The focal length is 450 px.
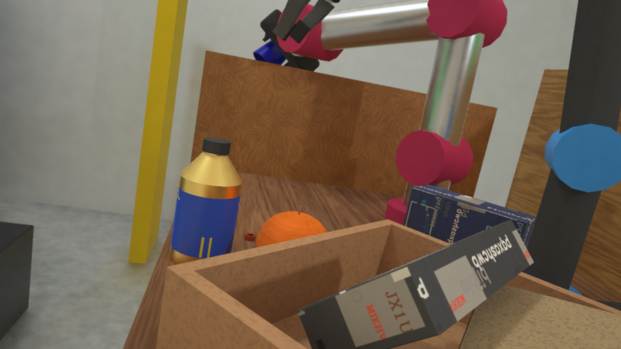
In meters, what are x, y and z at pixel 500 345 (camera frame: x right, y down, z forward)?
(0.116, 0.104, 0.275)

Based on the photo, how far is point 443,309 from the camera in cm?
24.2

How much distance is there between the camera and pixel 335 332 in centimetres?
27.2

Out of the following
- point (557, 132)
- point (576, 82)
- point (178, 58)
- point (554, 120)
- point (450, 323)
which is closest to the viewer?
point (450, 323)

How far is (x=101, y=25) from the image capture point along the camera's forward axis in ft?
8.010

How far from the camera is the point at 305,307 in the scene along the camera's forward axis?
0.943 feet

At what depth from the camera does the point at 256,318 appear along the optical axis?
27.3cm

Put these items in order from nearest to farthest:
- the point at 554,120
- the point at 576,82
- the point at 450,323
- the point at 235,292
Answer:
the point at 450,323 < the point at 235,292 < the point at 576,82 < the point at 554,120

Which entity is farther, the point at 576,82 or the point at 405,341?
the point at 576,82

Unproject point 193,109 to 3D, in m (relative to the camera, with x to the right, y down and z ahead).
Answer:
(-0.671, -0.376, 2.602)

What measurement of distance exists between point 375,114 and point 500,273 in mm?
716

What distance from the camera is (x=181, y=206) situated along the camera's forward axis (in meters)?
0.482

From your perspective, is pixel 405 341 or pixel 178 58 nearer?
pixel 405 341

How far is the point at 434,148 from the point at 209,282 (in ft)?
1.749

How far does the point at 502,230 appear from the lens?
349mm

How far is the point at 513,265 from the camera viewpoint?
334 mm

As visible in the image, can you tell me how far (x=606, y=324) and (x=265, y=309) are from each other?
0.851 ft

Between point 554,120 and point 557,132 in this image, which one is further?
point 554,120

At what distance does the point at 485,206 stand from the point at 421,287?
45.7cm

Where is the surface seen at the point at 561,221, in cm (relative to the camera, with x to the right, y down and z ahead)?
(28.0, 5.3, 50.5)

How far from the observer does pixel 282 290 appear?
0.403 m

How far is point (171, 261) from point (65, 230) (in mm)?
2131

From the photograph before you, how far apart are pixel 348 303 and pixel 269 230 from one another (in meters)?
0.223
